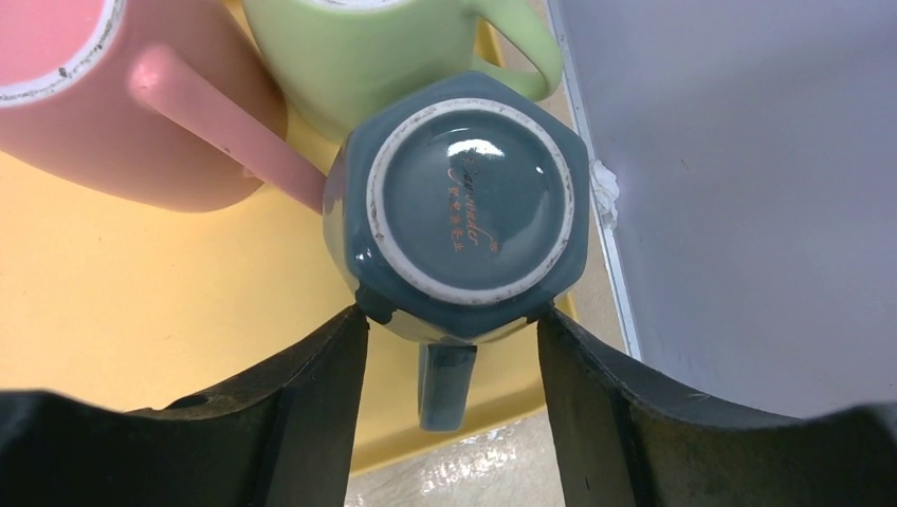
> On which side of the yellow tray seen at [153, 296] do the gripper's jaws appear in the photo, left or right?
Right
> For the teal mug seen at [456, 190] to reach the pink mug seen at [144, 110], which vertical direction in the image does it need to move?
Up
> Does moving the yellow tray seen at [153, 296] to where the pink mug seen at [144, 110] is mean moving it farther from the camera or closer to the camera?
Closer
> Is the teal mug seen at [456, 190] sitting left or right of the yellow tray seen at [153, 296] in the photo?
Right
